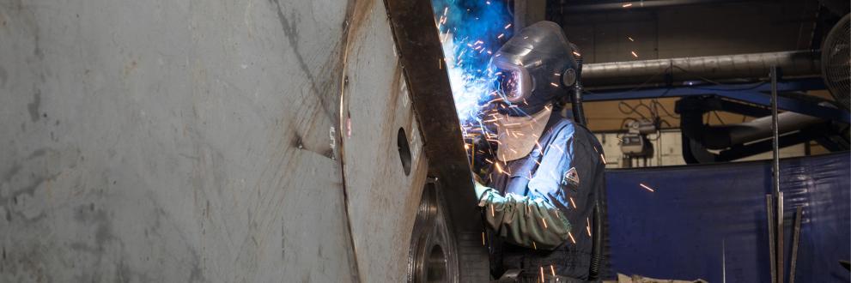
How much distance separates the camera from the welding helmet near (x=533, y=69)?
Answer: 430.1 cm
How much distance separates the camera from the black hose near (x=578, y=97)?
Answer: 455.5 cm
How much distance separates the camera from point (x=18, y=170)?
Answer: 210.7 cm
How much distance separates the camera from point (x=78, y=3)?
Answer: 215.8 cm
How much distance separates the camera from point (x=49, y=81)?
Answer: 212.9 cm
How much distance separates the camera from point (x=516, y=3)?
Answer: 485.0 cm
